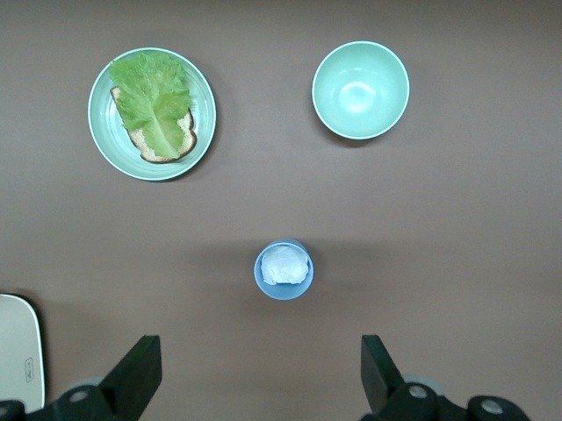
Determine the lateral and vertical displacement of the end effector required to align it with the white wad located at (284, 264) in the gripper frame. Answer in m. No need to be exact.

0.01m right / 0.04m down

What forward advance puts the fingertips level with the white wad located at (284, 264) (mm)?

about 330mm

